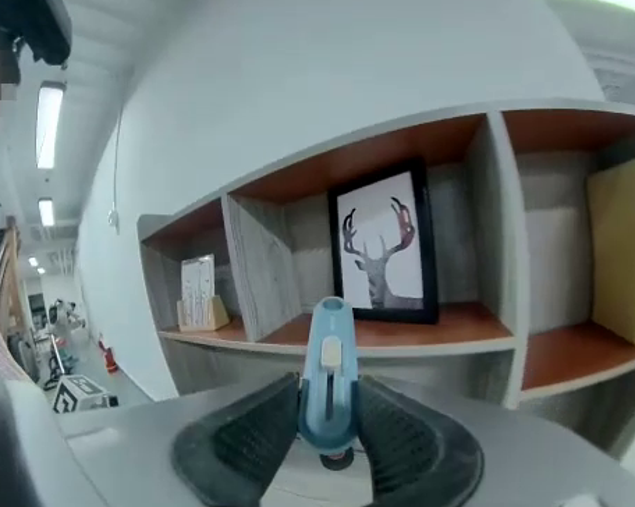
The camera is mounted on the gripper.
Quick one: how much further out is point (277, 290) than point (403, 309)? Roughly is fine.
3 inches
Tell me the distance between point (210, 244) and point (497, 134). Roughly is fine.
21 inches
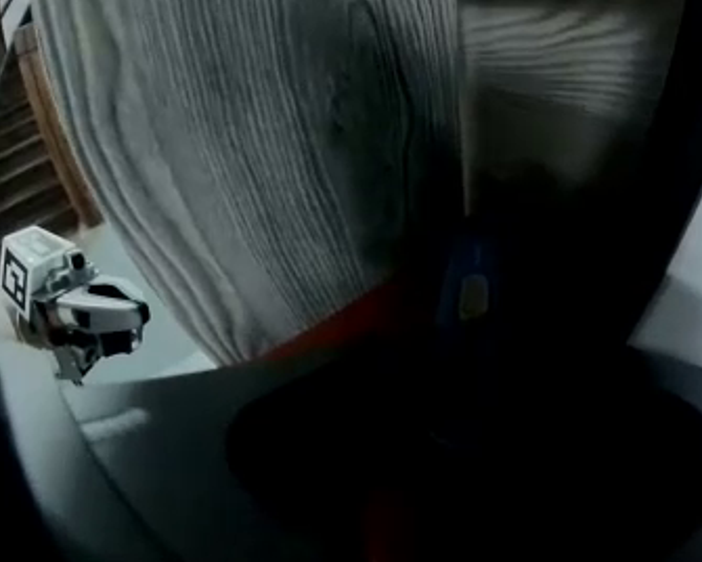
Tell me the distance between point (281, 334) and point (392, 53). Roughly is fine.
4 inches
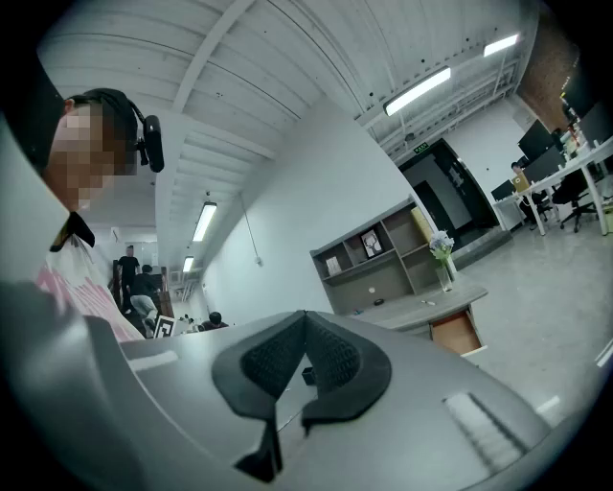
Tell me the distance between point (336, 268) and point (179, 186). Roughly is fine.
95 inches
